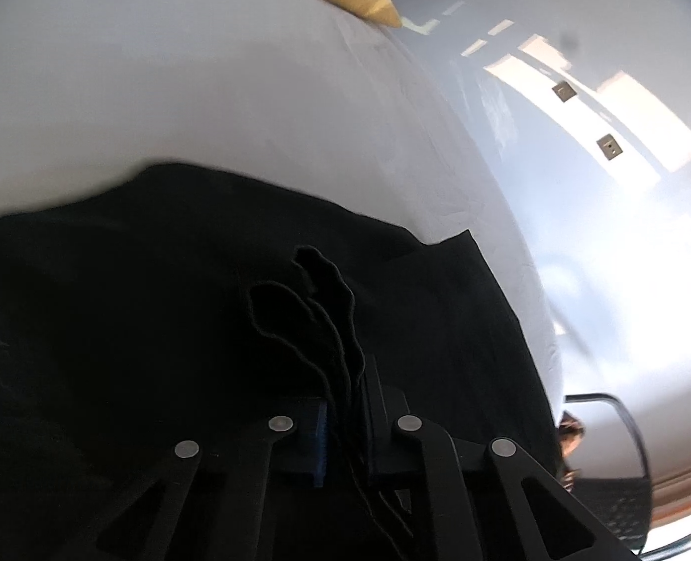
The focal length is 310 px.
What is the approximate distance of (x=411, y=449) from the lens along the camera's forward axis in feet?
0.232

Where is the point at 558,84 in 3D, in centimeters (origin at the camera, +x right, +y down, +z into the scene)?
(100.0, -92.2, 94.8)

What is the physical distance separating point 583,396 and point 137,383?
159.5cm

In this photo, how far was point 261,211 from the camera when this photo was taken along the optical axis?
179 millimetres

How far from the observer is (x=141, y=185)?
0.469 ft

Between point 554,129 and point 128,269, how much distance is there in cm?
152.0

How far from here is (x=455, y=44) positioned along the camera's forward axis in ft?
4.575

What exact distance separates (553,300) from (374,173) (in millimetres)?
1216

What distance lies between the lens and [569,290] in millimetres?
1045

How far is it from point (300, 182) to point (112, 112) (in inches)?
6.04

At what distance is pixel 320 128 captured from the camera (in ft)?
0.852

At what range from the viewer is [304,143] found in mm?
239

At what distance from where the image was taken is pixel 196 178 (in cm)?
16.7

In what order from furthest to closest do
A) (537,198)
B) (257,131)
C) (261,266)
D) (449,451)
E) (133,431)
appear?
(537,198) > (257,131) > (261,266) > (133,431) > (449,451)

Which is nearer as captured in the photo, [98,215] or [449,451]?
[449,451]

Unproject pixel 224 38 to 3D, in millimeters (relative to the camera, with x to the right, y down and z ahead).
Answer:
(-127, -258, 231)

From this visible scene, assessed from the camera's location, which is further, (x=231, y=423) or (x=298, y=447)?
(x=231, y=423)
